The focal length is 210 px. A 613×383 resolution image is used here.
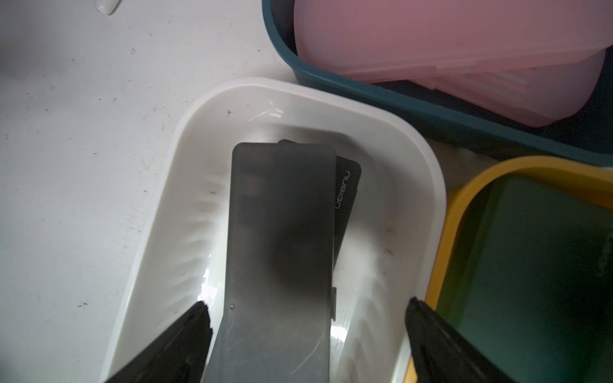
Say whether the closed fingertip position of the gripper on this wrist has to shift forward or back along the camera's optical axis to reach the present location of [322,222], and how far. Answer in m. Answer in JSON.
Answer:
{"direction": "forward", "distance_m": 0.036}

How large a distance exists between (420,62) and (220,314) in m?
0.239

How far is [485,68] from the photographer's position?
0.511 feet

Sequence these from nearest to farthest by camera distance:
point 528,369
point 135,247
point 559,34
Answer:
point 528,369 < point 559,34 < point 135,247

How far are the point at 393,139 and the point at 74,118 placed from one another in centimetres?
28.9

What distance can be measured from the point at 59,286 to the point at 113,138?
0.449 feet

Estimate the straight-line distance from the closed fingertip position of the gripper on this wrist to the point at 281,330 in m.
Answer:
0.049

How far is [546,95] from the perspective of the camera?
0.520 feet

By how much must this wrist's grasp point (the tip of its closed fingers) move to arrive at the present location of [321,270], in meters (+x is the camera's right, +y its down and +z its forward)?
(0.009, -0.005, 0.035)

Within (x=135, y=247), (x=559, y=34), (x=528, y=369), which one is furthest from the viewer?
(x=135, y=247)

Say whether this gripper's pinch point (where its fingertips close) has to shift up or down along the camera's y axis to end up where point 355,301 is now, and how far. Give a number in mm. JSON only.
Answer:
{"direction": "down", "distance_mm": 34}

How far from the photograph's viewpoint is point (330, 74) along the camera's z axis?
0.127 metres

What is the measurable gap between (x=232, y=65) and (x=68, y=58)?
0.549ft

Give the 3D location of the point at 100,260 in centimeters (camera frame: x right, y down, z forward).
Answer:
(-19.0, 6.0, 19.7)

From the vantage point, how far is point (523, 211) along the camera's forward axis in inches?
4.71

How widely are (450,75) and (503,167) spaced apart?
3.40 inches

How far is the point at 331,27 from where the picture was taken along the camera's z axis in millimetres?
151

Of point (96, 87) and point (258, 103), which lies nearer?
point (258, 103)

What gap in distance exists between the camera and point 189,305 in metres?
0.182

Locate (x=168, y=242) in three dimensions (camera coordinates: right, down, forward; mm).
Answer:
(-93, 33, 144)

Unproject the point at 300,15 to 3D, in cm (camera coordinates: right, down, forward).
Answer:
(-0.4, -11.6, 15.3)

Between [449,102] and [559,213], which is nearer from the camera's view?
[559,213]

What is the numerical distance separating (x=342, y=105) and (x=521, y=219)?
11.7cm

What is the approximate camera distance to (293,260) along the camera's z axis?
0.431 feet

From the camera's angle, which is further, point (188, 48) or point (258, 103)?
point (188, 48)

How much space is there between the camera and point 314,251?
131 mm

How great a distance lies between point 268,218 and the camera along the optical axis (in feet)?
0.437
